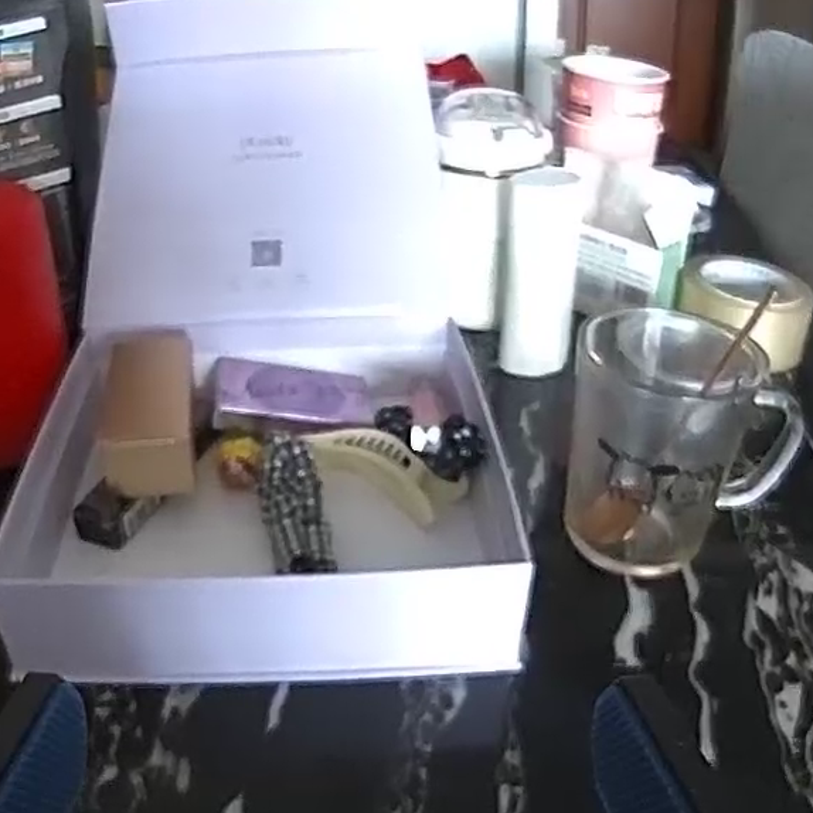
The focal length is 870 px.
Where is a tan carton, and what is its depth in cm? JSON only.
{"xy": [148, 414], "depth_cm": 42.8}
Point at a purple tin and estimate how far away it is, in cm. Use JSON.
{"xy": [289, 393], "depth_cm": 49.8}
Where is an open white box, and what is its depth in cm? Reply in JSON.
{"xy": [261, 612], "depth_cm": 33.9}
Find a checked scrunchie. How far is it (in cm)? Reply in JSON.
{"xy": [296, 506], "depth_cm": 42.0}
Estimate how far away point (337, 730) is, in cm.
34.1
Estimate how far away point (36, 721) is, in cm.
9.7
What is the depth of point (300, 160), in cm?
54.8
